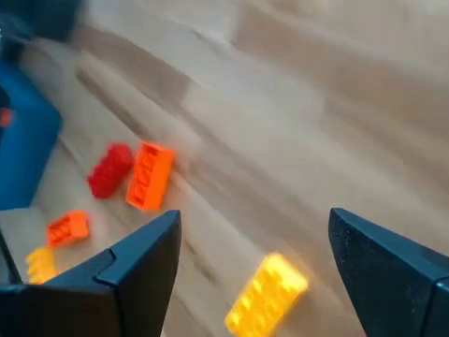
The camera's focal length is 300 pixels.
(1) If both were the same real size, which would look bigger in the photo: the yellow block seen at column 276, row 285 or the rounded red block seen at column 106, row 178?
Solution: the yellow block
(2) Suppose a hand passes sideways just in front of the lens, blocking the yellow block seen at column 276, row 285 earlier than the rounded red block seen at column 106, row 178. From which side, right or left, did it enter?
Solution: right
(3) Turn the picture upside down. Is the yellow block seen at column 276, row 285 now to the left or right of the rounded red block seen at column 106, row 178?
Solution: left
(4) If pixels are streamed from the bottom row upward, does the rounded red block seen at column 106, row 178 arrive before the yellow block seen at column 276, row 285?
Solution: no
